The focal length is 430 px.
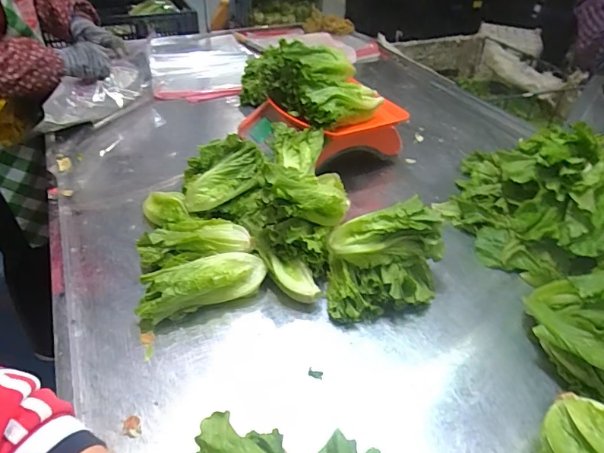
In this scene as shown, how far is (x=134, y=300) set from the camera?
61.2 cm

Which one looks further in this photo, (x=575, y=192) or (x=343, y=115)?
(x=343, y=115)

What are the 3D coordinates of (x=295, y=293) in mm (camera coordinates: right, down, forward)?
(-9, 97, 612)

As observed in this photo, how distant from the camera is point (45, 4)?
98.3cm

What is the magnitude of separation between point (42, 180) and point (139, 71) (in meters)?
0.365

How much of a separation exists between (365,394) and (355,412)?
26mm

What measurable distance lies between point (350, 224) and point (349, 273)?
0.072 metres

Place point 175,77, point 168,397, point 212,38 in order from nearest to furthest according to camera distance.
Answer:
1. point 168,397
2. point 175,77
3. point 212,38

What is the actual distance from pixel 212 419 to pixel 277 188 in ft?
0.986

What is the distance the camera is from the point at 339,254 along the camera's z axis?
614mm

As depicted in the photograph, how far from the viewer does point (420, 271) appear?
2.135 ft

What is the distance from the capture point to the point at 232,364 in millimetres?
546

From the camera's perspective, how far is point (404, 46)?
2186 mm

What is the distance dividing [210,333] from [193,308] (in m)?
0.044

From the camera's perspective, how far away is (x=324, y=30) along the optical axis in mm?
1738

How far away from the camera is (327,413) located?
0.508 meters

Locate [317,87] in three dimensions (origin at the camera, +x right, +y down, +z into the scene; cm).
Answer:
(3.1, -27.1, 82.9)

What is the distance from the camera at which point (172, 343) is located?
1.857 ft

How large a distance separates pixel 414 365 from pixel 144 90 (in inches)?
37.90

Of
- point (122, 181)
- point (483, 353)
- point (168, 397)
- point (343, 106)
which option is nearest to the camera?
point (168, 397)

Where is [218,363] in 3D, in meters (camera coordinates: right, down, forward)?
(-0.107, 0.176, 0.545)

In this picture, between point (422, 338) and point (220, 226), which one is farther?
point (220, 226)
